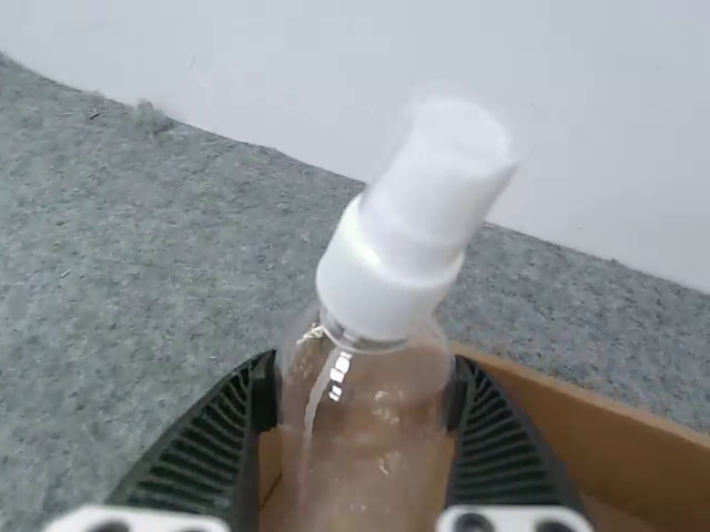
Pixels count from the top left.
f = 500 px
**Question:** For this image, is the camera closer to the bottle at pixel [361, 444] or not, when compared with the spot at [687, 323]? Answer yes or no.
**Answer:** yes

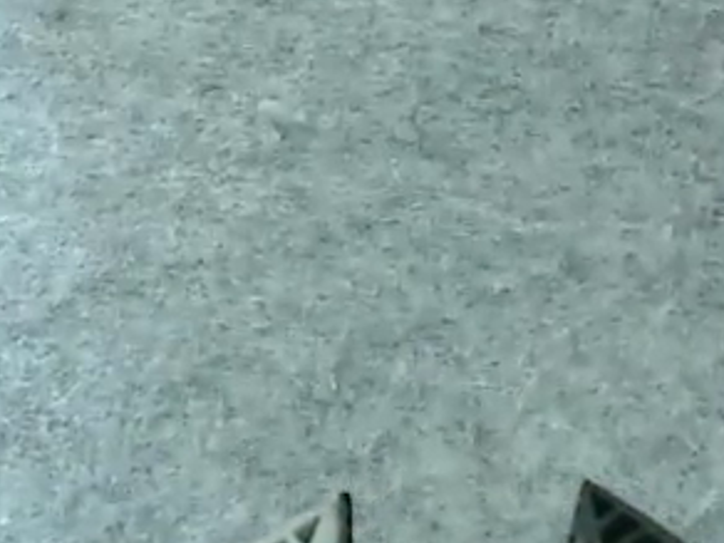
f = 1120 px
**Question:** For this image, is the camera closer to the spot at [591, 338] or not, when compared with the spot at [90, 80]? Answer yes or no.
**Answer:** yes

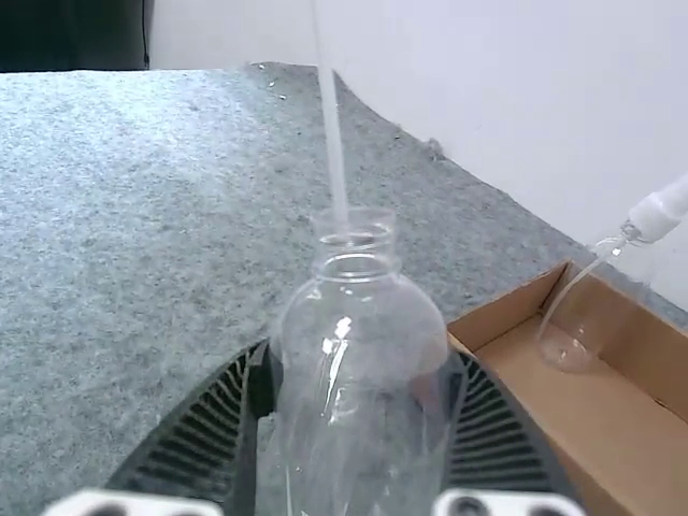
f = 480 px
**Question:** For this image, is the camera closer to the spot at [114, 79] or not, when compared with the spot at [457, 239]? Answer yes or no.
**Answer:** no

